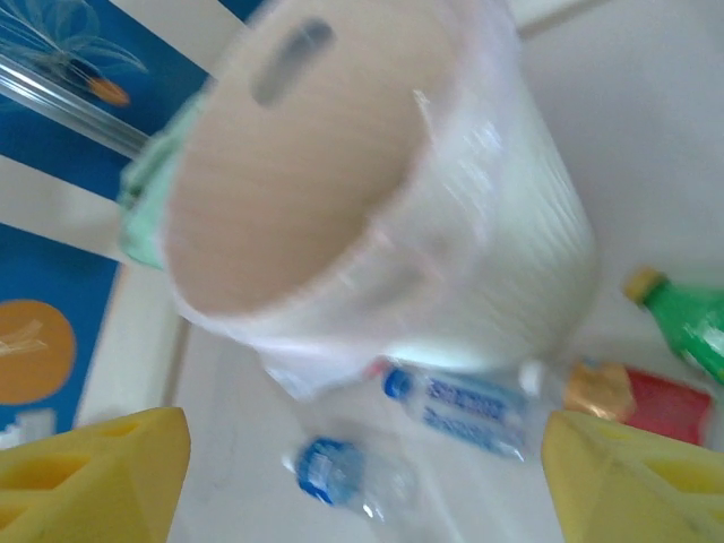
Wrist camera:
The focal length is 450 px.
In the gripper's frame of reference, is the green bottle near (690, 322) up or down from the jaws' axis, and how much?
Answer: Down: 3.8 inches
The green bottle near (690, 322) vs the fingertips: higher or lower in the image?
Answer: Higher
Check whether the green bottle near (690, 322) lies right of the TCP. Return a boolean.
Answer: True
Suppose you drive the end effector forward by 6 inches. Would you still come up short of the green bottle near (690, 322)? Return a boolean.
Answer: True
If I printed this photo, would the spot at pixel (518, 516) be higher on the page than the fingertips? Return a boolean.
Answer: False
